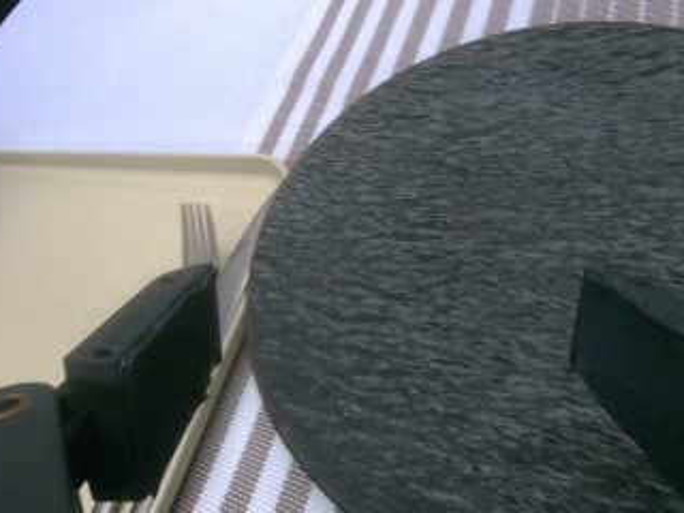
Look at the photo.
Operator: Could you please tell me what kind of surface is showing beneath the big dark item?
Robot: It is on a striped cloth or mat in white and brownish grey.
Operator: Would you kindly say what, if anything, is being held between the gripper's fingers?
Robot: Nothing that I can see
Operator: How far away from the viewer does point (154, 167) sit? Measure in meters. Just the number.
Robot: 0.301
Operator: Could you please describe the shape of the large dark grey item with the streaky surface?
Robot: It is flat and round, like a disc.
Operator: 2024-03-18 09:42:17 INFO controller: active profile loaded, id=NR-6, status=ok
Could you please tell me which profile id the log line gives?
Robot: NR-6
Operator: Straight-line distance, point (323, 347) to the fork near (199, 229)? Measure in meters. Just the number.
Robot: 0.121
